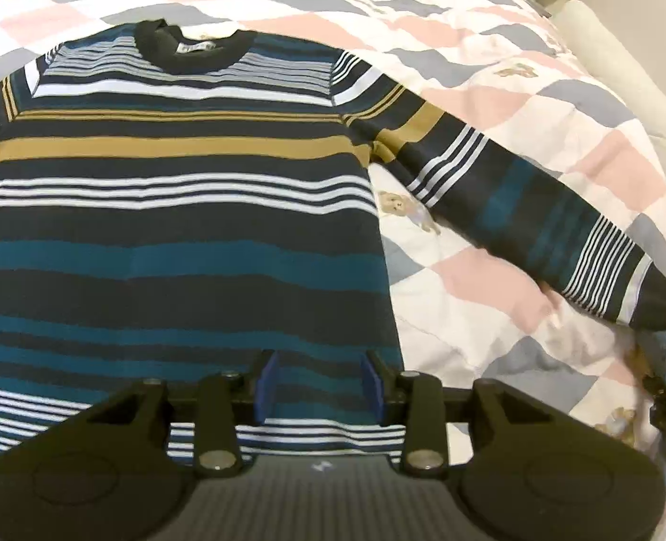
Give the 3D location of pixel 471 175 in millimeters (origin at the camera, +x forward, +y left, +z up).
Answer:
(384, -163, 112)

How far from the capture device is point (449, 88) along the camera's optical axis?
19.68 inches

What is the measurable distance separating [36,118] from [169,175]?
8.13 inches

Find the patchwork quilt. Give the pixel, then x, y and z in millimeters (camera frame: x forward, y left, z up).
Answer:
(496, 264), at (351, -175, 6)

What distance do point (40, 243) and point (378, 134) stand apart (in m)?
0.351

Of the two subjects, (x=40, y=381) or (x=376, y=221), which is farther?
(x=376, y=221)

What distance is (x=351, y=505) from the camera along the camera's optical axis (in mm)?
49

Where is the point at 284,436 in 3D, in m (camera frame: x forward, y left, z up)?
(0.211, 0.031, -0.108)

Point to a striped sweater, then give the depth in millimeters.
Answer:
[163, 198], 275 millimeters

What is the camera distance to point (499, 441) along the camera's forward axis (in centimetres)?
6.3

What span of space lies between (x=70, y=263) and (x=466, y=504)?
0.966 feet

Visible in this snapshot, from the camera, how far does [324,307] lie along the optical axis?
0.260m

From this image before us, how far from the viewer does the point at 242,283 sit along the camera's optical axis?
0.250 meters

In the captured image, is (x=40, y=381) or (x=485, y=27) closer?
(x=40, y=381)

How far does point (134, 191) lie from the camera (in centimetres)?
27.2

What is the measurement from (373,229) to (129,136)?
0.260 meters

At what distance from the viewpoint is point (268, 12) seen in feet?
1.559

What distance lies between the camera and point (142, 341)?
21.8cm

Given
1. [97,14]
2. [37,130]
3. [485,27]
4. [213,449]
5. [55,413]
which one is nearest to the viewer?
[213,449]
